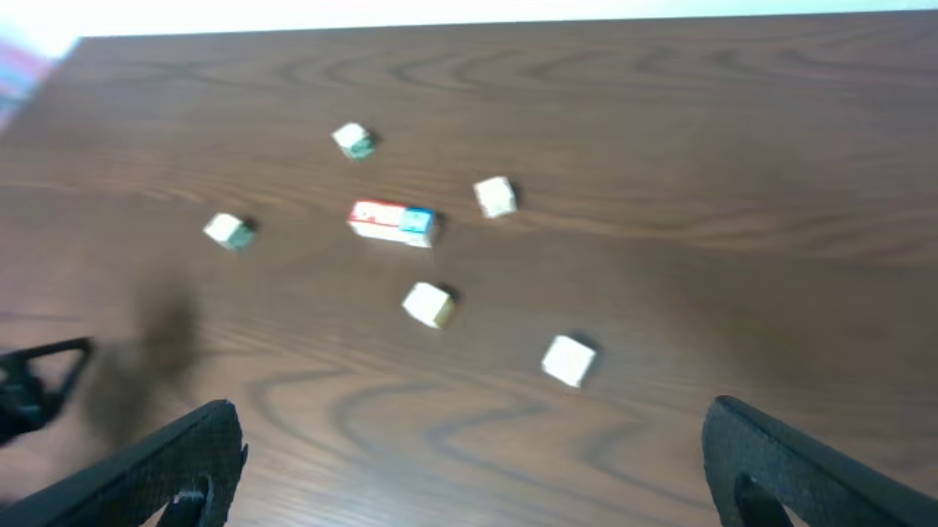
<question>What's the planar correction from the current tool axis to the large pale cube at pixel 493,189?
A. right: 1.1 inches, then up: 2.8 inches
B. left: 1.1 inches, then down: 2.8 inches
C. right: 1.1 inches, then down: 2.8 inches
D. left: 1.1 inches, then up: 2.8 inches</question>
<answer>C</answer>
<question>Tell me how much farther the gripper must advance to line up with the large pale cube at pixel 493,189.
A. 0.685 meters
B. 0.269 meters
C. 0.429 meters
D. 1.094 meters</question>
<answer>C</answer>
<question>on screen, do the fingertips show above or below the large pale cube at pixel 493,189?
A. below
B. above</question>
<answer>A</answer>
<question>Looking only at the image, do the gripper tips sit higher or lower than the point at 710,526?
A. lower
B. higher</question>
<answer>B</answer>
